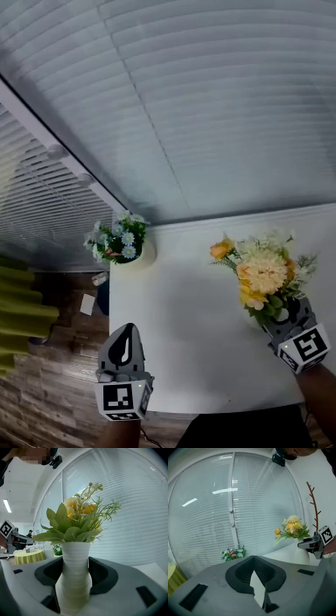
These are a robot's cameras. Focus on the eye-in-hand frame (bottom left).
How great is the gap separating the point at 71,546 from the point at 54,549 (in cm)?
39.4

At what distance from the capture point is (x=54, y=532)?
0.087m

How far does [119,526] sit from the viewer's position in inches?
9.36

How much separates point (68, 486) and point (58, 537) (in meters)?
0.640

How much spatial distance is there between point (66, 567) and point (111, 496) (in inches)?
14.87

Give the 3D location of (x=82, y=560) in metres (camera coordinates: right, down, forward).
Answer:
(-0.002, 0.054, 0.086)

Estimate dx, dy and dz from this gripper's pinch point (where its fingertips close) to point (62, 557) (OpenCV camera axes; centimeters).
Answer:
(-2.0, 0.1, -1.3)

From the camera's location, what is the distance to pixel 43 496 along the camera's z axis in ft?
3.176

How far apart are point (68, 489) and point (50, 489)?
771 millimetres

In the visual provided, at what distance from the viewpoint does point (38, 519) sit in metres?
1.167

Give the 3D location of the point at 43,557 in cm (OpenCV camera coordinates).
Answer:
(-90.5, 59.3, 82.7)

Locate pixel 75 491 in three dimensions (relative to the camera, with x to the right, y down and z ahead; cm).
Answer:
(-6.6, -37.4, 38.1)

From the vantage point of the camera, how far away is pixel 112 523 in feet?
0.851

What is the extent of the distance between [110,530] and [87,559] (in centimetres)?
22.9

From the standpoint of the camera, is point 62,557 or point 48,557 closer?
point 62,557

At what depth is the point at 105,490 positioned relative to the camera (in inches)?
9.96

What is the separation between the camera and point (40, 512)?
3.243 ft

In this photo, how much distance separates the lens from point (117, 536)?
247mm

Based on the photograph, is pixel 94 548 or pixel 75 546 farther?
pixel 94 548

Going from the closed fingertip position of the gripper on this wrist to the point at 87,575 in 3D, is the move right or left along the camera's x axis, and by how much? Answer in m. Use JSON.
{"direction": "right", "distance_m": 0.034}

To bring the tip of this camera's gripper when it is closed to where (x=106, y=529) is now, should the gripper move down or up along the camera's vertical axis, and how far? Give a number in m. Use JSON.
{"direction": "up", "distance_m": 0.066}

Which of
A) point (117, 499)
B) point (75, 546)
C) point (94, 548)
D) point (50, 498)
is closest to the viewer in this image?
point (75, 546)

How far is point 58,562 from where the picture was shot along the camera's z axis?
3.06 inches

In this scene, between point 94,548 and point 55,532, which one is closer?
point 55,532

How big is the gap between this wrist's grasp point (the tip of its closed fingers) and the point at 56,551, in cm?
35.0

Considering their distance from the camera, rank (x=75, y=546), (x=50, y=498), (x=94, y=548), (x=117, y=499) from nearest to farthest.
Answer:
(x=75, y=546) < (x=117, y=499) < (x=94, y=548) < (x=50, y=498)

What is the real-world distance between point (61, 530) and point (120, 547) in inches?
11.68
